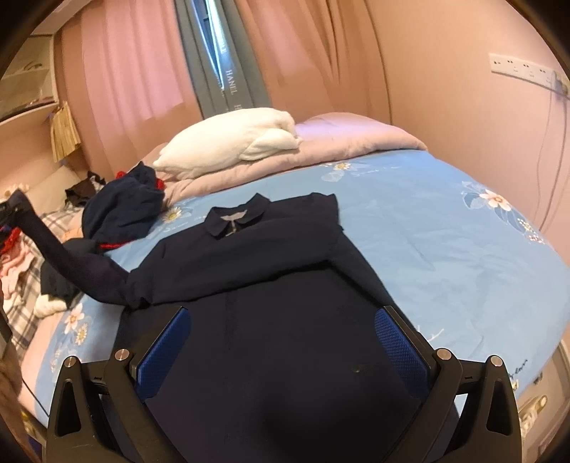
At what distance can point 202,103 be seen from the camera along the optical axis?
3.688 feet

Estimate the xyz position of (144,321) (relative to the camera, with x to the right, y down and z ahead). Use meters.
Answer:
(-0.264, 0.145, 0.336)

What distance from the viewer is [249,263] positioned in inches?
14.59

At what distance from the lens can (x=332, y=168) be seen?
68.9cm

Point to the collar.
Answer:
(237, 217)

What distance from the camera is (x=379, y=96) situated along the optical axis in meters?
1.208

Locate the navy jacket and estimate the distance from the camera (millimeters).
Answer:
(285, 321), 292 millimeters

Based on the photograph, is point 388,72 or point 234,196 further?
point 388,72

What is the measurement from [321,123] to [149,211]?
0.897 metres

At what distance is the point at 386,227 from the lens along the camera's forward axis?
1.308 feet

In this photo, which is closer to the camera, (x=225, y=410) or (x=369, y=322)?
(x=225, y=410)

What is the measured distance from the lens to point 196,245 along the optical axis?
49.1 centimetres

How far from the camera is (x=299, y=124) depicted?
109.3 centimetres

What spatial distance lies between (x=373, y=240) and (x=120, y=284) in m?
0.508

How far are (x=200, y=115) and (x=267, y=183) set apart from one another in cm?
93.5

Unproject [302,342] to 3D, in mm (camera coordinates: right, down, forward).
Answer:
(25, 125, 259)

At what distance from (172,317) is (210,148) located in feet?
2.387

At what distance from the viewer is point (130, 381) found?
0.052 m

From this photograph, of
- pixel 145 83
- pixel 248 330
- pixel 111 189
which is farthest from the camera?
pixel 145 83
